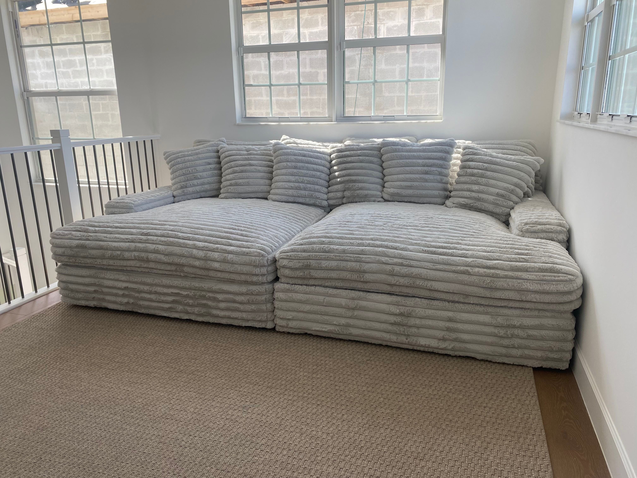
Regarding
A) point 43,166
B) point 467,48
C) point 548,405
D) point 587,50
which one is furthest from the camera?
point 43,166

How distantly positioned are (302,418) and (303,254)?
77cm

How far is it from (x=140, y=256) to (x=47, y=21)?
3599 millimetres

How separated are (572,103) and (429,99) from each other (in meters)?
1.01

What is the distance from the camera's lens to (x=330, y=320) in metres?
2.11

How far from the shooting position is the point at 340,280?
82.0 inches

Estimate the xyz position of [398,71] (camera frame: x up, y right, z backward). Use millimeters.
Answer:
(1283, 615, -3432)

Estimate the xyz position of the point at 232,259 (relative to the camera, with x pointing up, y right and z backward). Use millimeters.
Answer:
(-98, -416, -2174)

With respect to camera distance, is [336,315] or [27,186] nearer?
[336,315]

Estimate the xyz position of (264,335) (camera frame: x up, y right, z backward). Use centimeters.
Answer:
(-48, -27, -221)

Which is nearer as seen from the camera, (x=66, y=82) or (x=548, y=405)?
(x=548, y=405)

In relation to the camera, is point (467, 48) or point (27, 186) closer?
point (467, 48)

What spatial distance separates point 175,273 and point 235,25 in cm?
240

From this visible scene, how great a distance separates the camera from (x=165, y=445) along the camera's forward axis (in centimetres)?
146

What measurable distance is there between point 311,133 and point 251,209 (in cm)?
117

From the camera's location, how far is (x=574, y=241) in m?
2.03

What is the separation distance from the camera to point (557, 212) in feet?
7.64

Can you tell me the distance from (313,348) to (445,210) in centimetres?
115

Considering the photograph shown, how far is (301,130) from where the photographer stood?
3658 mm

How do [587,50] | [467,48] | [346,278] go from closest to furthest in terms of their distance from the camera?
1. [346,278]
2. [587,50]
3. [467,48]

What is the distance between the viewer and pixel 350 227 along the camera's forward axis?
2.27 metres

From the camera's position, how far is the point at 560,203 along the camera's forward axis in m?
2.48

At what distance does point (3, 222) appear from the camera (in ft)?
16.4
